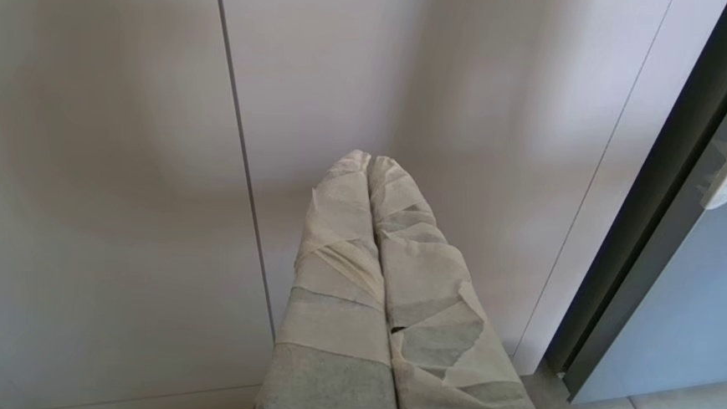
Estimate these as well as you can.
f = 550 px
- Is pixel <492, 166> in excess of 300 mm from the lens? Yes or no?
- yes
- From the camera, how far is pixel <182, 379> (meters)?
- Close to 0.961 m.
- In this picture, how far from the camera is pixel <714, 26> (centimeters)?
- Around 63.8 cm.
